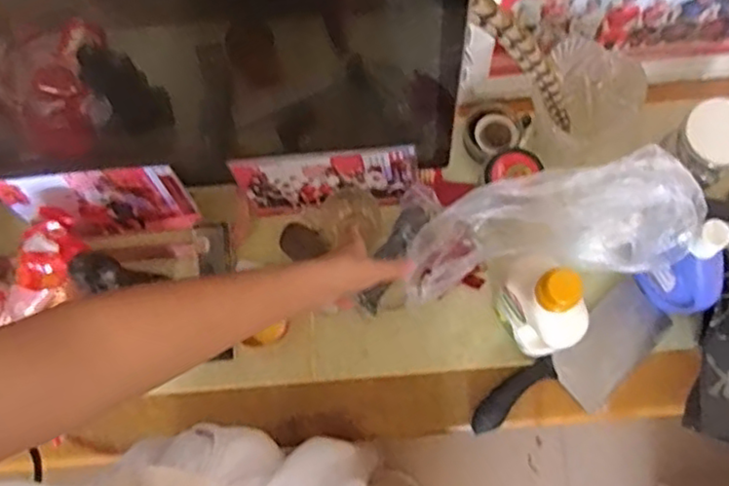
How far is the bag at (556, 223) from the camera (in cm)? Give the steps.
Edges: (409, 276), (707, 204)
True size ≈ 33.3 cm
Size in pixels = √((707 − 409)² + (276 − 204)²) = 307 px
Focal length ≈ 660 px
Distance from the camera = focal length × true size ÷ size in pixels = 660 × 33.3 ÷ 307 = 71.6 cm
